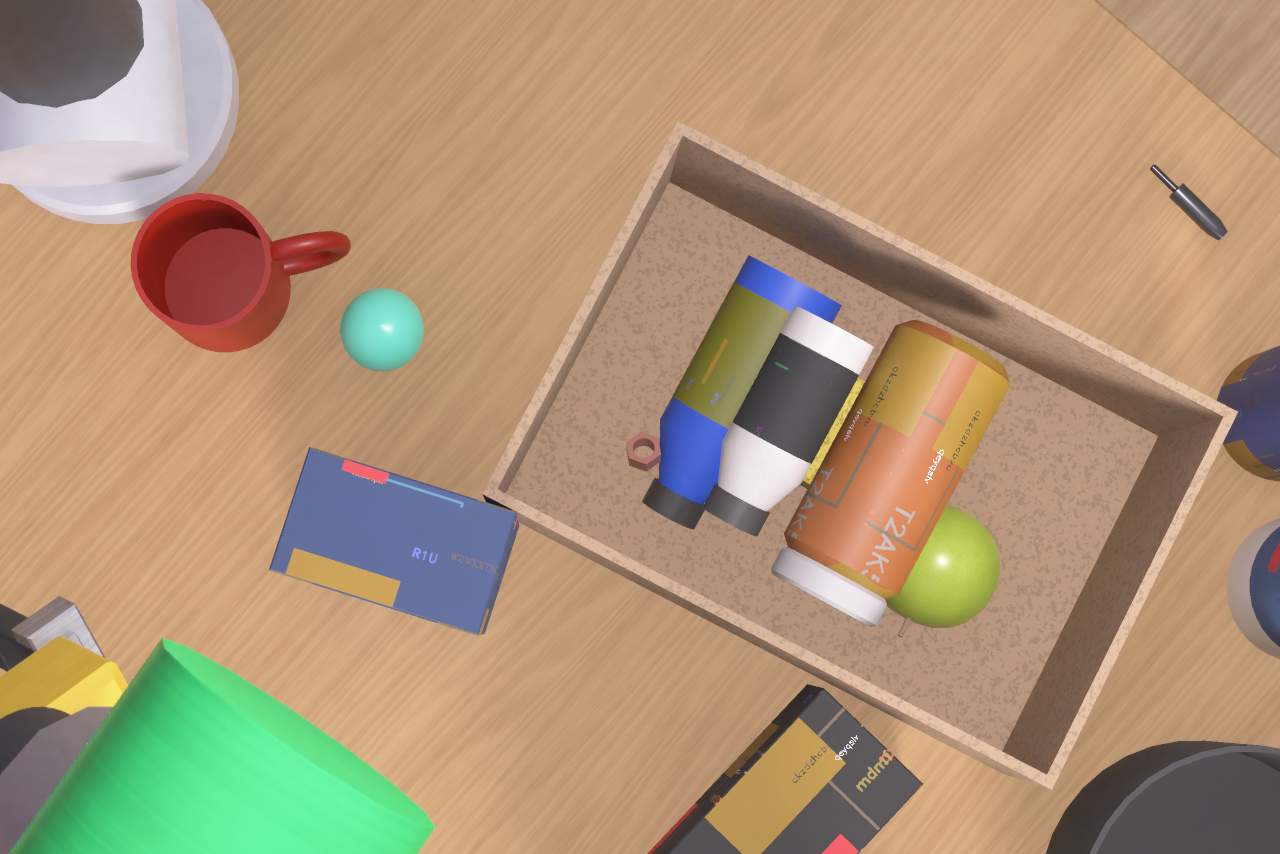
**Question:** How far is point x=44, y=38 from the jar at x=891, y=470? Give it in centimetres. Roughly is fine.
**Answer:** 43

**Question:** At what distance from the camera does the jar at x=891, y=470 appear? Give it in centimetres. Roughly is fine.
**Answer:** 109

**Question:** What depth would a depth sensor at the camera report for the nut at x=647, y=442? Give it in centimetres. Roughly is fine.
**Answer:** 115

